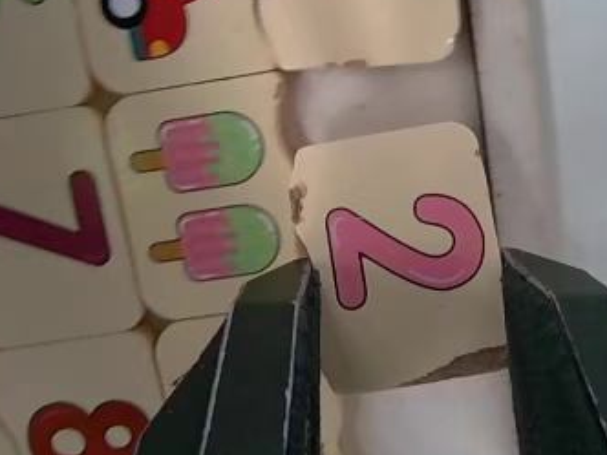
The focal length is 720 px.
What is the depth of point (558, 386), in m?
0.074
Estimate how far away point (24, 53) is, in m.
0.106
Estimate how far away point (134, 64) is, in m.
0.106
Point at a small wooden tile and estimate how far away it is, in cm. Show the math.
Pixel: (26, 192)
Edge pixels: (9, 120), (57, 339)
Size in pixels = sqrt((57 - 9)**2 + (339 - 120)**2) = 224 px
Real size ~ 3.5 cm
Depth = focal length * real size / size in pixels = 720 * 3.5 / 224 = 11.2 cm
